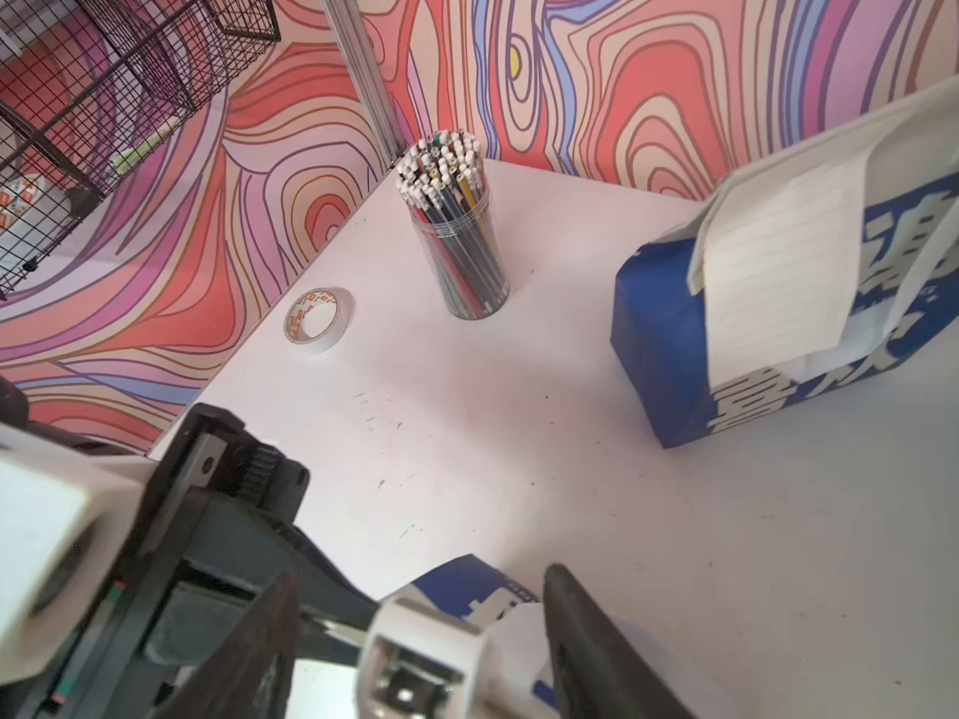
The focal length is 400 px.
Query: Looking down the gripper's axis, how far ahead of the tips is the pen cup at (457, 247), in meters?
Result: 0.353 meters
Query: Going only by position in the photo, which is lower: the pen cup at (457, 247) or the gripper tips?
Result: The gripper tips
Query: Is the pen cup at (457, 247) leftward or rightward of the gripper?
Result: Right
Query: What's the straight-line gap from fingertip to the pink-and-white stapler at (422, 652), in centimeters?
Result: 1.9 centimeters
